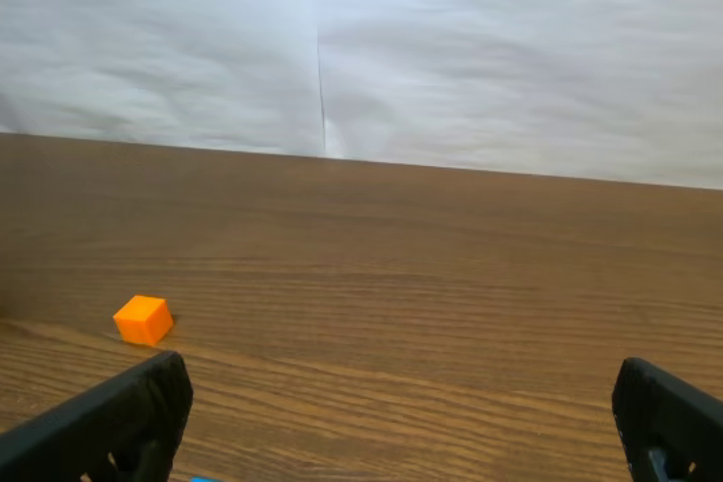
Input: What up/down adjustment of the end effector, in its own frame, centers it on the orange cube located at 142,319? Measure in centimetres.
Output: Move 13.1 centimetres down.
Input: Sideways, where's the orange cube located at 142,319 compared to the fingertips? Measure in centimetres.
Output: Probably 19.9 centimetres to the left.
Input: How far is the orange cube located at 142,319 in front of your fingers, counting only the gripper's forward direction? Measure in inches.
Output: Approximately 7.4 inches.
